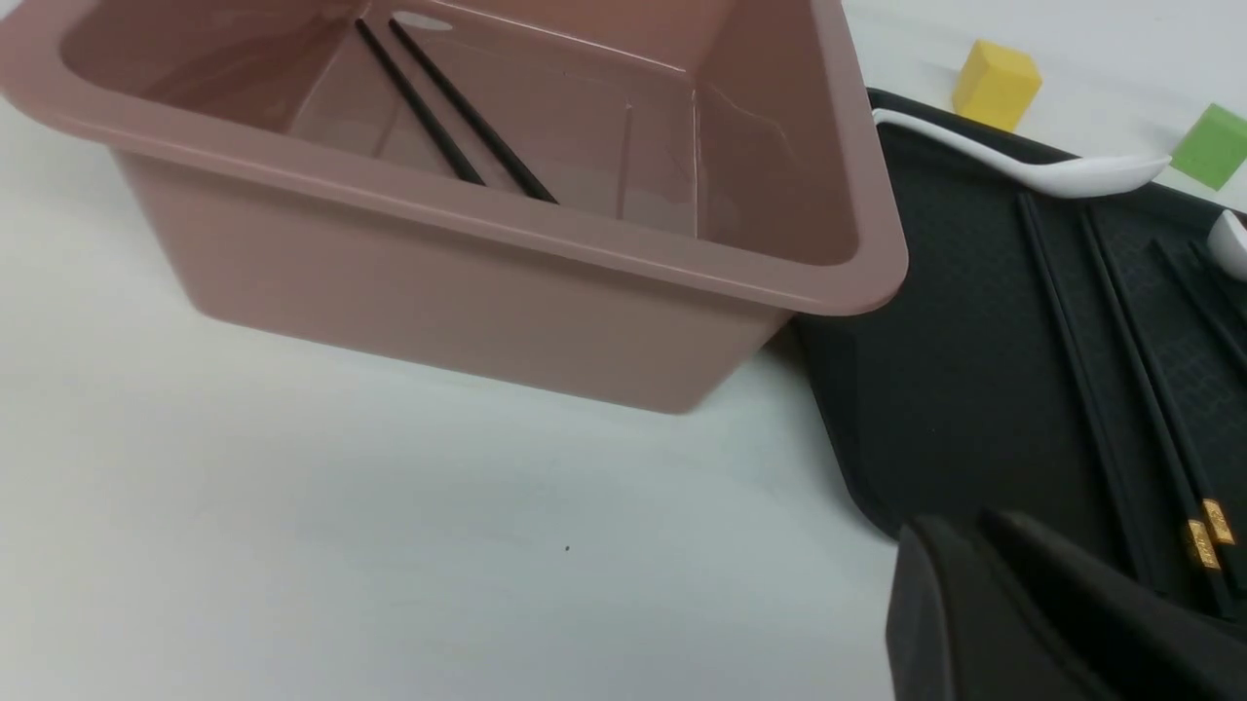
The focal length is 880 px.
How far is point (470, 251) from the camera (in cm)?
22.6
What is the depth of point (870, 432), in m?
0.31
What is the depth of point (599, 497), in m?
0.27
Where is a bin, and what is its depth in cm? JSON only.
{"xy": [487, 220], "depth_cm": 20.1}
